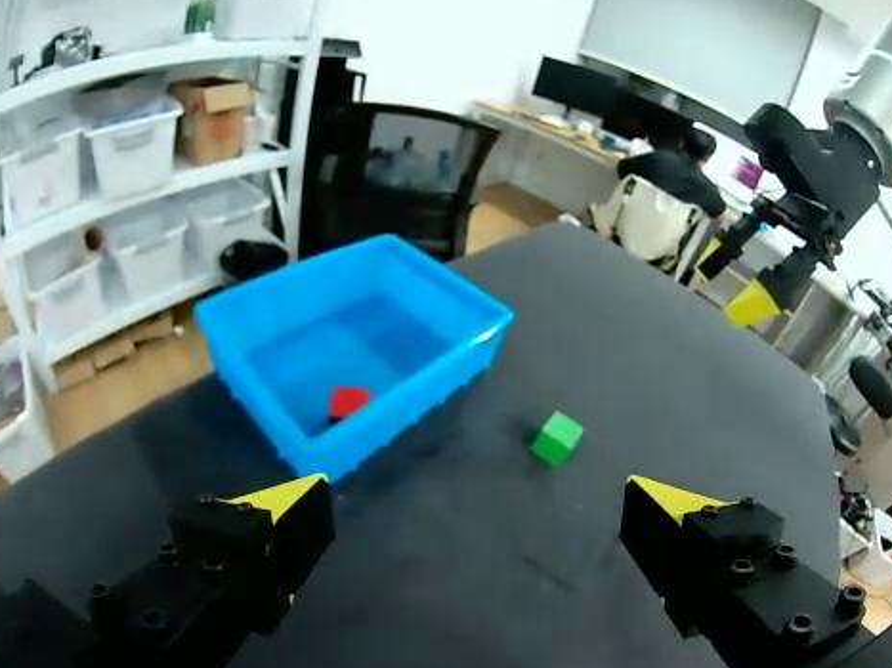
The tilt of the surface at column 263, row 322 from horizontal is 86 degrees.
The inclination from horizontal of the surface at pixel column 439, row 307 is 89 degrees.
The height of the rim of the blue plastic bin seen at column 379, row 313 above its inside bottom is 7 centimetres.
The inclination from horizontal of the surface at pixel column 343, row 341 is 1 degree.
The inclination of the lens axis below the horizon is 38 degrees.
